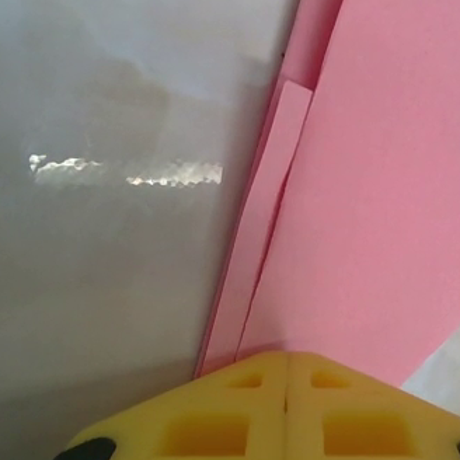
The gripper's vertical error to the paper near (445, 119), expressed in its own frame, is 33 mm up.
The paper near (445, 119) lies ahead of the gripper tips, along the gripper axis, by 40 mm.
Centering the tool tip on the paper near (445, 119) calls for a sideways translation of 33 mm right.
